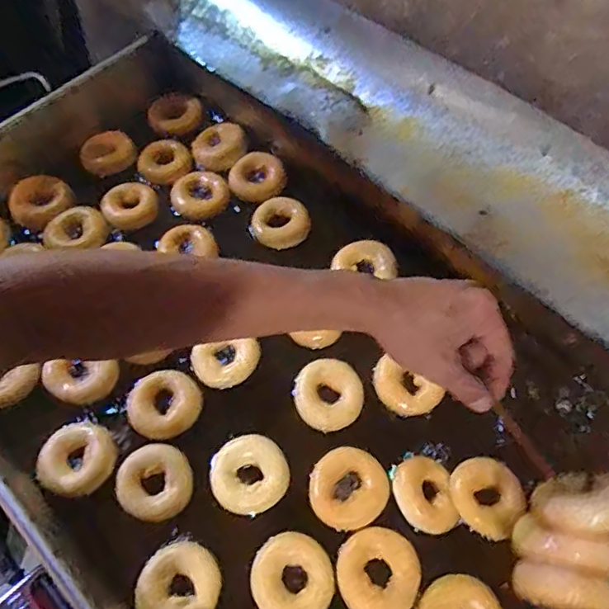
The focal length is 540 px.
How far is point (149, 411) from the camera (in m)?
0.560
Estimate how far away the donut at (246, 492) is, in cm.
53.0
